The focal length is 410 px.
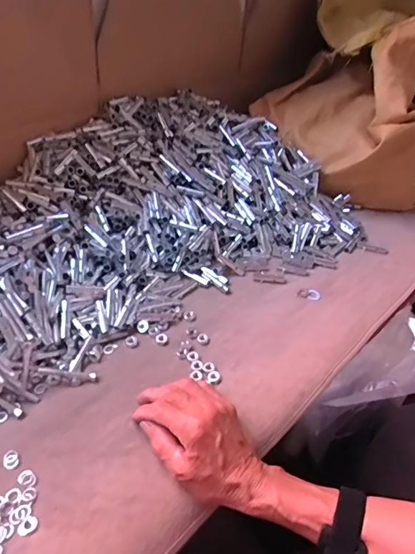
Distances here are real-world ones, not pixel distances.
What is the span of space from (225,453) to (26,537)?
171 mm

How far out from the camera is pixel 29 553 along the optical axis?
0.315 m

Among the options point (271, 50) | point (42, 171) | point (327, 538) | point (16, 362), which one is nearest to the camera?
point (327, 538)

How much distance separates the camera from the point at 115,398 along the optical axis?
42.0 cm

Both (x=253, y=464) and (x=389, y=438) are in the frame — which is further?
(x=389, y=438)

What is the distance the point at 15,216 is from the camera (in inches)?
21.58

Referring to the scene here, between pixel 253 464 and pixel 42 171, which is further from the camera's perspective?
pixel 42 171

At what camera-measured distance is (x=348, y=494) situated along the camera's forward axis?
0.345 metres

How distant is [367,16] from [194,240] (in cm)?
50.1

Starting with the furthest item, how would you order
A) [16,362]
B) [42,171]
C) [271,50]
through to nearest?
[271,50] > [42,171] > [16,362]

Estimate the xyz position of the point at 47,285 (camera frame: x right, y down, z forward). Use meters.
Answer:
(-0.185, 0.010, 0.477)

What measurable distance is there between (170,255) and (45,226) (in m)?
0.164

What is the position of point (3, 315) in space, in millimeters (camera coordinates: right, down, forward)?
(-215, 41, 437)

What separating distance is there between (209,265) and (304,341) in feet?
0.583

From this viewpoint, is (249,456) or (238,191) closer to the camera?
(249,456)

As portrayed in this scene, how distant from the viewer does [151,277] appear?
53.5 cm

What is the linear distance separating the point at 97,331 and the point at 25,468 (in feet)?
0.517

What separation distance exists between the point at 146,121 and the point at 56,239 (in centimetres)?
24.9

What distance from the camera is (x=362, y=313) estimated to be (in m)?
0.523

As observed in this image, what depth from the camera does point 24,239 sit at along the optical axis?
49.6 centimetres

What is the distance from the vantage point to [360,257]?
0.607m

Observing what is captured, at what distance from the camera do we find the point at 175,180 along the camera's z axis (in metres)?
0.618

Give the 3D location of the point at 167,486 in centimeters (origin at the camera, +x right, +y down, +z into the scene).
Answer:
(-3.5, 18.5, 35.5)
